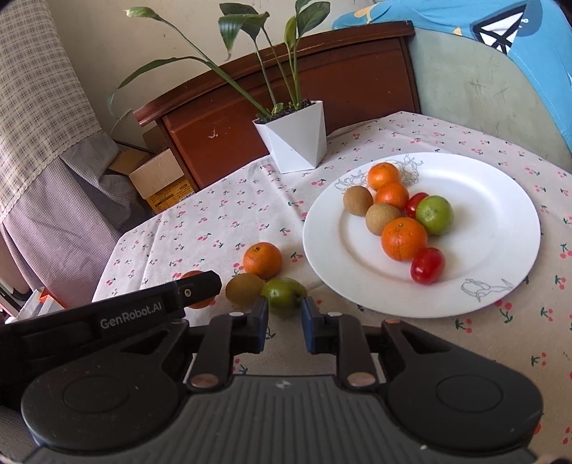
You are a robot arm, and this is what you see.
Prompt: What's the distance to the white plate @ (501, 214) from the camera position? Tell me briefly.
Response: Roughly 160mm.

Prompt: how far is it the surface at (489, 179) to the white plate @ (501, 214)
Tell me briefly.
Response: approx 48mm

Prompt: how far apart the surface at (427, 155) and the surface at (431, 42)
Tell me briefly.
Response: Just about 259mm.

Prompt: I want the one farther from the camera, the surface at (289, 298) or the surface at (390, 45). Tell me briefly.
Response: The surface at (390, 45).

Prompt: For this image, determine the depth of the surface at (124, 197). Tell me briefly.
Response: Roughly 495mm from the viewpoint.

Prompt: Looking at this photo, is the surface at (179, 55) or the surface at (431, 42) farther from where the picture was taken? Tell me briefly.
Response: Looks like the surface at (179, 55).

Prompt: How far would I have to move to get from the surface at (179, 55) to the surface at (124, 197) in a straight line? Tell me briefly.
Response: 457mm or so.

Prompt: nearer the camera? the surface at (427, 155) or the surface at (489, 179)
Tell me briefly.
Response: The surface at (489, 179), I think.

